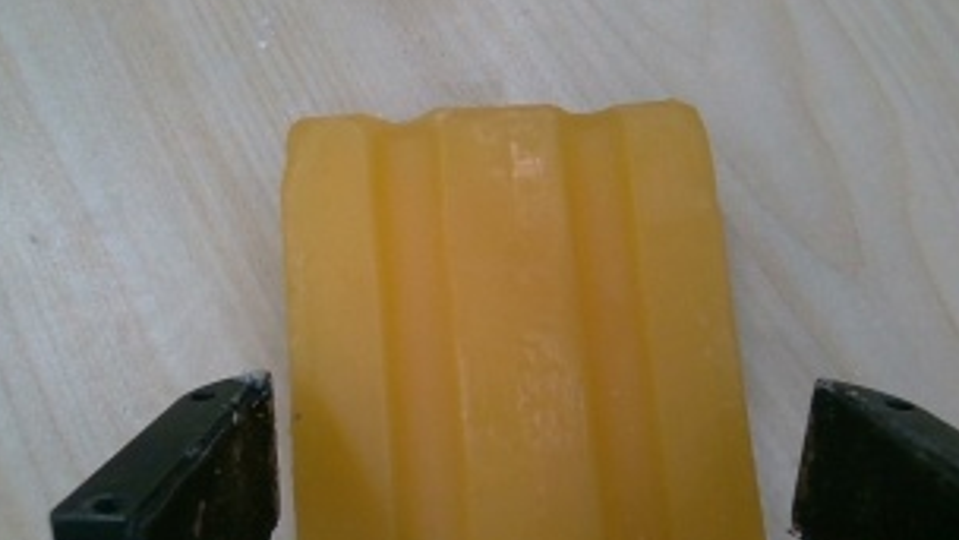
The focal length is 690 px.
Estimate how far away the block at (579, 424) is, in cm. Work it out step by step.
True size: about 7.1 cm
Edge pixels: (295, 438), (745, 417)
Size in the image = sqrt((745 - 295)^2 + (438 - 417)^2) = 450 px
Depth = focal length * true size / size in the image = 690 * 7.1 / 450 = 10.9 cm
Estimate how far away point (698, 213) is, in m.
0.11
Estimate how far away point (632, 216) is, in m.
0.11
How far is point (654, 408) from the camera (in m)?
0.11
